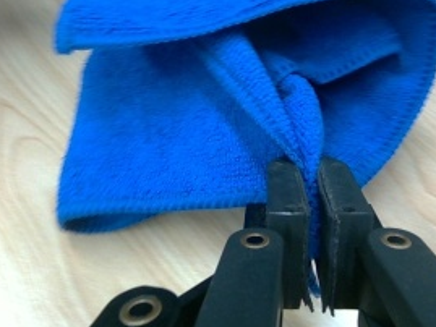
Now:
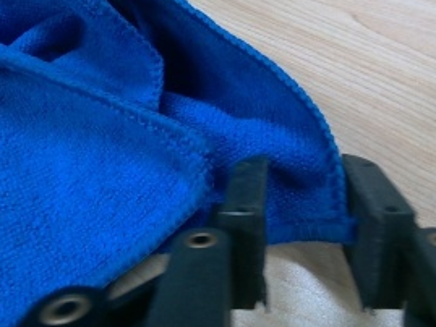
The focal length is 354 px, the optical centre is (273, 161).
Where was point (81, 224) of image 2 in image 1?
hidden
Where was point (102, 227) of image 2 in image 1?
hidden
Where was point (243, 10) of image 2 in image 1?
hidden
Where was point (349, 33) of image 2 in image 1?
out of view
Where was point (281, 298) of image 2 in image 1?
out of view
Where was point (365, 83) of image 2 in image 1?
out of view
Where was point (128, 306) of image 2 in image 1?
on the gripper
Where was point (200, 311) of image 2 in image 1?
on the gripper
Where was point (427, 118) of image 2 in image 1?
out of view
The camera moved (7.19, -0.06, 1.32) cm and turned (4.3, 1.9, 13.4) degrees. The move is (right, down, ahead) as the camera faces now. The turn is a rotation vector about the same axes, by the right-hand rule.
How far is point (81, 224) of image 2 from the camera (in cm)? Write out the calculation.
Same point in image 1: hidden, so can't triangulate
Estimated depth ≈ 12.0 cm
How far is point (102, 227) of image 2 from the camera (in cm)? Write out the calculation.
Same point in image 1: hidden, so can't triangulate
Estimated depth ≈ 11.8 cm
